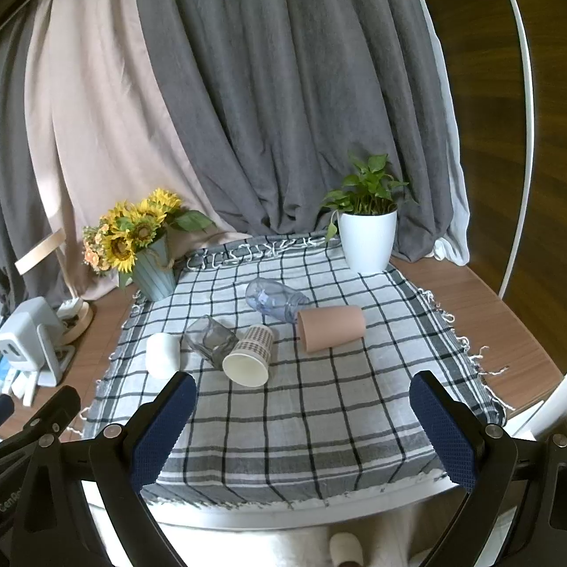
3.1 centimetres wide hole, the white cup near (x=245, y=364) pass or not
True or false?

False

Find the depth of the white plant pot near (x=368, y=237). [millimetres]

About 563 millimetres from the camera.

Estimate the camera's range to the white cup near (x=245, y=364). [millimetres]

It's about 392 millimetres away.

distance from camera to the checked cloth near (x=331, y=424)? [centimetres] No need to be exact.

Depth: 35 centimetres.

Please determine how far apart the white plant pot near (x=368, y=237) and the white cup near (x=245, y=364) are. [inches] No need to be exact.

I'd say 14 inches.

